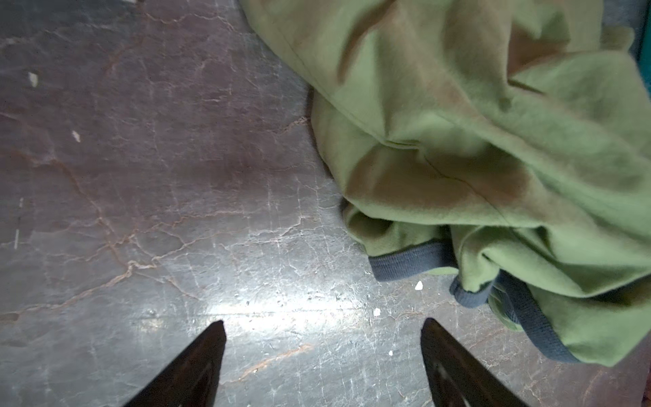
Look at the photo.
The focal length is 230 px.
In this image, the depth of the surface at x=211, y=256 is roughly 0.152 m.
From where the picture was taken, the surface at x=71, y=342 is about 0.131 m away.
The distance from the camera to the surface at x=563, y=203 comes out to 0.116 m.
